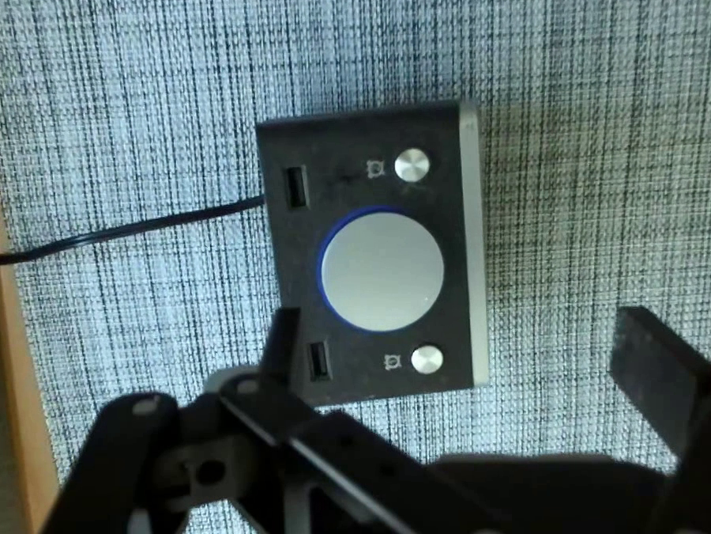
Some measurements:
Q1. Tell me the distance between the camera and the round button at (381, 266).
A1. Approximately 176 millimetres

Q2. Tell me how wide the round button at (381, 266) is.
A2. Approximately 38 millimetres

